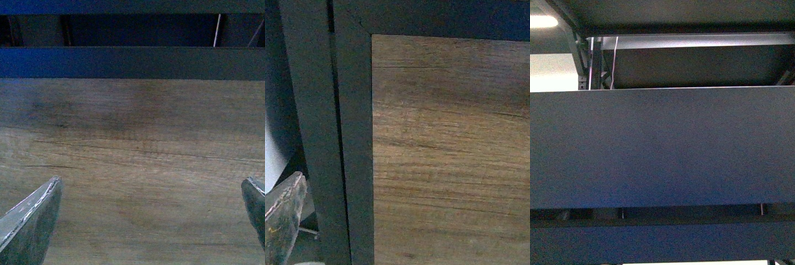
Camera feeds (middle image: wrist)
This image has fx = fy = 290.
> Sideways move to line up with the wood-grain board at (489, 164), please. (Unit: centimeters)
Right by 8.7 cm
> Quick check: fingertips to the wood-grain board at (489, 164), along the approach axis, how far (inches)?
6.1 in
